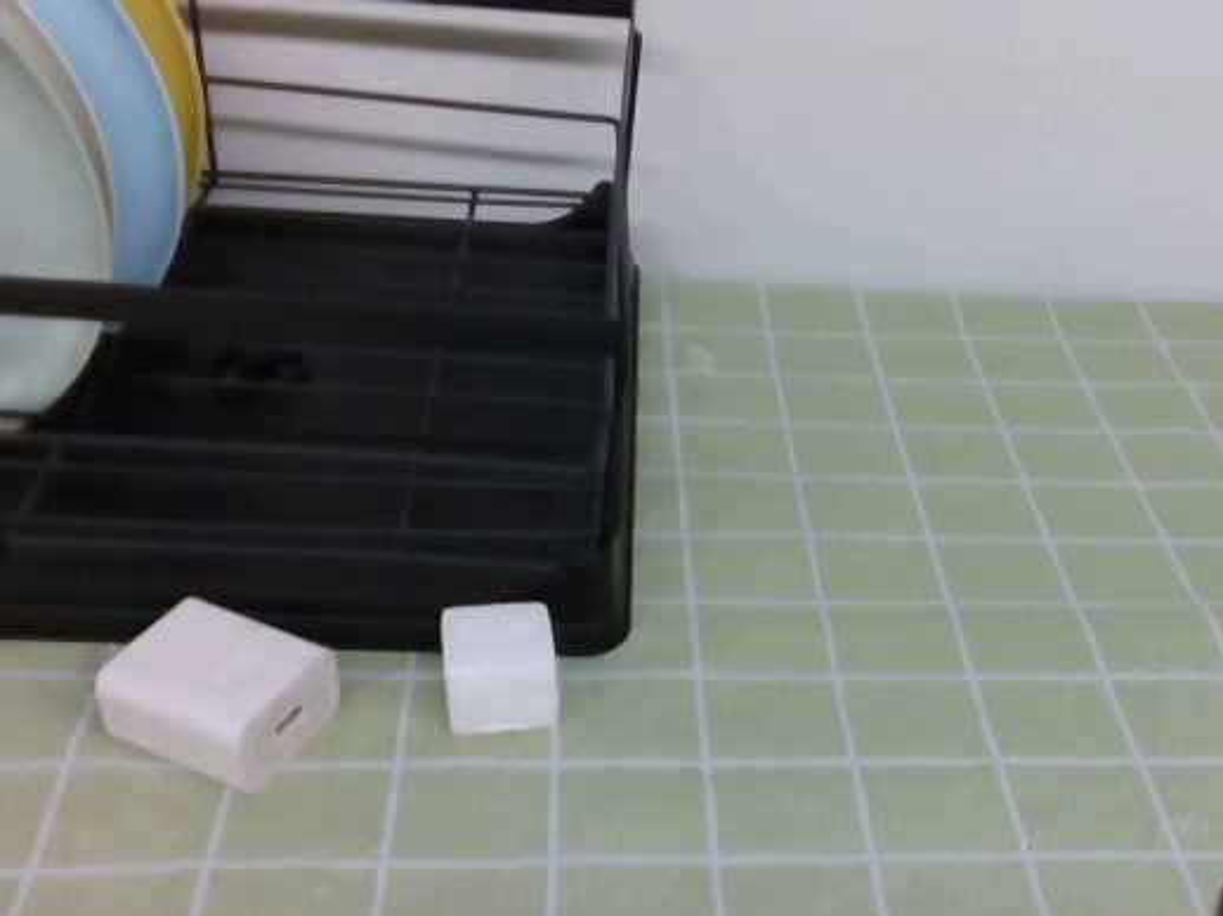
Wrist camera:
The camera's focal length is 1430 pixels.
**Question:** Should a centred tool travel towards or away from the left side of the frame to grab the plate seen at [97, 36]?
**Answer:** towards

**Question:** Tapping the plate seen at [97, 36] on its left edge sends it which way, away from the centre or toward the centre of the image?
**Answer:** toward the centre

